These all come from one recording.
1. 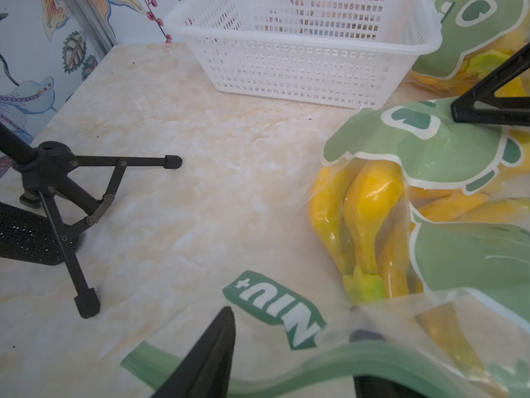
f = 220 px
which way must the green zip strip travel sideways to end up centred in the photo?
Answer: Left.
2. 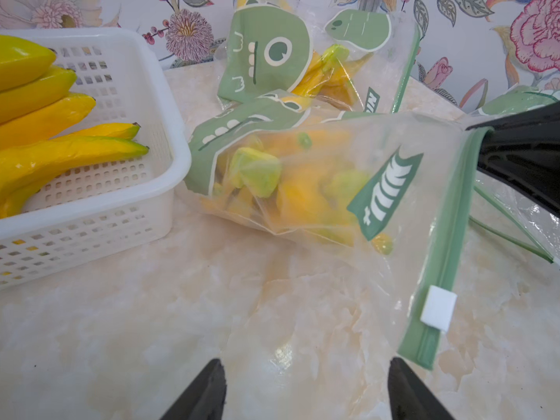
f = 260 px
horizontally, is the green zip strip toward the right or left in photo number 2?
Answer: Right.
